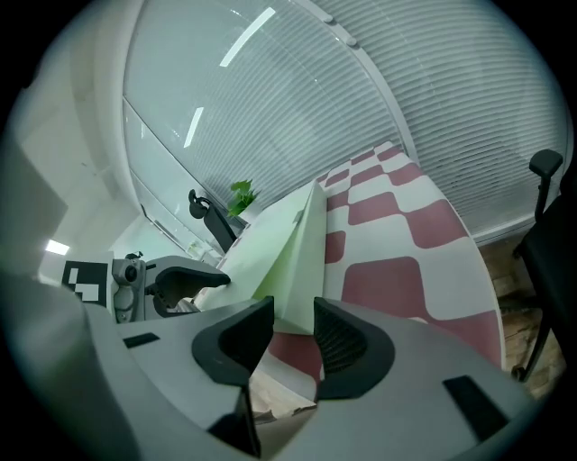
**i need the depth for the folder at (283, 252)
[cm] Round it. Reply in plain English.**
The photo places the folder at (283, 252) at a depth of 16 cm.

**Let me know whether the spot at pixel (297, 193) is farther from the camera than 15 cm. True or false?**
true

